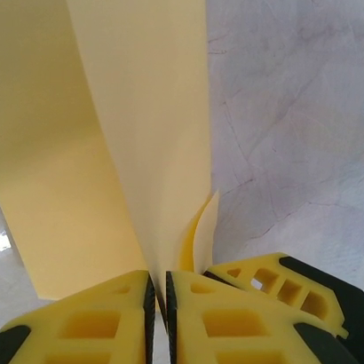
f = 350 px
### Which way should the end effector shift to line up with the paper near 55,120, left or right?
That's left.

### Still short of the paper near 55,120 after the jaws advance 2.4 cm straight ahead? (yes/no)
yes

